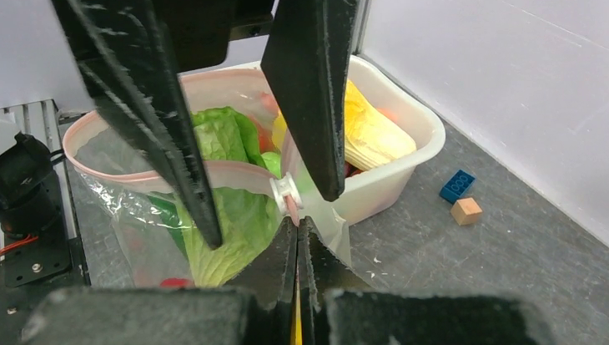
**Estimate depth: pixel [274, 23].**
0.145 m

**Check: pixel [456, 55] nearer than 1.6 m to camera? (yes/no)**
yes

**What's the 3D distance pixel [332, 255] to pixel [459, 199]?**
0.526 m

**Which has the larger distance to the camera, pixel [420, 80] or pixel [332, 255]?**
pixel [420, 80]

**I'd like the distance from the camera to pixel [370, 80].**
0.606 m

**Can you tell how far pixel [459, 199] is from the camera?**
0.569 m

